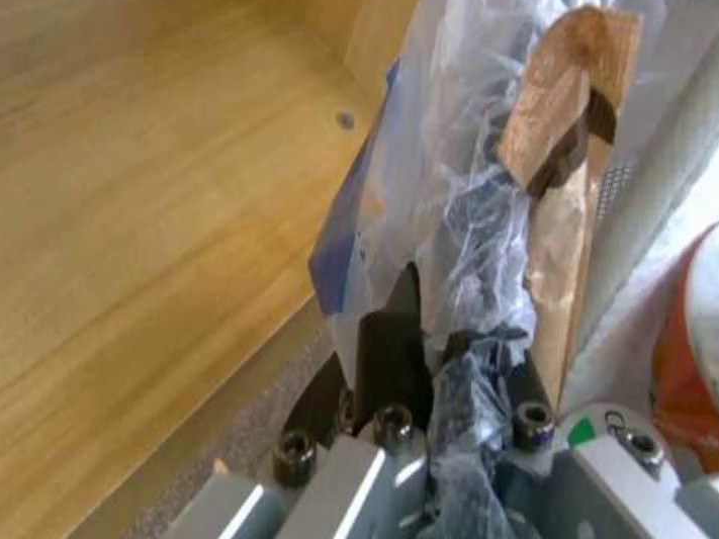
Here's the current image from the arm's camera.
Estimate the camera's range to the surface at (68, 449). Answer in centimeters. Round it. about 23 cm
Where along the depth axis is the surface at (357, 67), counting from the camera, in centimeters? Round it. about 40 cm
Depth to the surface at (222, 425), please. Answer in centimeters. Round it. about 32 cm
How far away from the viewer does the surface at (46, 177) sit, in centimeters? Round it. about 29 cm
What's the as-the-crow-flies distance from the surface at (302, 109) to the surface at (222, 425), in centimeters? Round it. about 18 cm
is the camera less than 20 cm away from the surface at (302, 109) no
